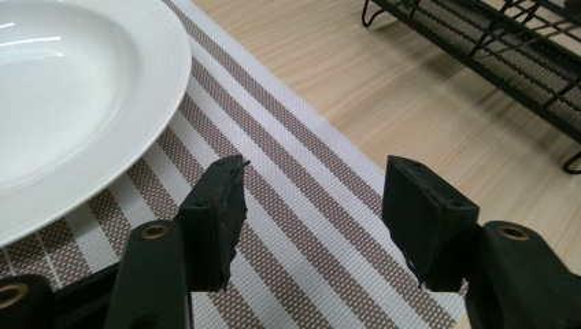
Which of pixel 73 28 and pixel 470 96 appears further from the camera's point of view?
pixel 470 96

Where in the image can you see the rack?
[506,55]

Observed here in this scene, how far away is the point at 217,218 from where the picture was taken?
0.072m

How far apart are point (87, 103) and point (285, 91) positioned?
0.124 metres

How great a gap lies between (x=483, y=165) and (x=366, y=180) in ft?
0.264

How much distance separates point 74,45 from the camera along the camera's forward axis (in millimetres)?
198

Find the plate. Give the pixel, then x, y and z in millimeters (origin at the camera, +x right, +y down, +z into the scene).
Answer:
(62, 103), at (-137, -37, 177)

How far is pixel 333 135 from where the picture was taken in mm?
190

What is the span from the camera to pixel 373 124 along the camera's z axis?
19.9cm

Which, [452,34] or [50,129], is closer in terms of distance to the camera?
[50,129]

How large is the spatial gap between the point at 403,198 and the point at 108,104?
17.2 cm

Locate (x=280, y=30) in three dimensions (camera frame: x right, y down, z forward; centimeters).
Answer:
(-0.9, -11.2, 24.7)

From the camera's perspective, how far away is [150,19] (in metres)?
0.186

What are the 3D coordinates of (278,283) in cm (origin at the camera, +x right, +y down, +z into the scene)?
(-0.5, 5.4, 13.7)

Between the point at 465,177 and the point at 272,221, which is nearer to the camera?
the point at 272,221

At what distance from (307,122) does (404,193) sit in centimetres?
11.4

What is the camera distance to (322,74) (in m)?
0.222

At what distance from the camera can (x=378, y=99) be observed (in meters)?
0.213

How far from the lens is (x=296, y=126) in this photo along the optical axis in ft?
0.625
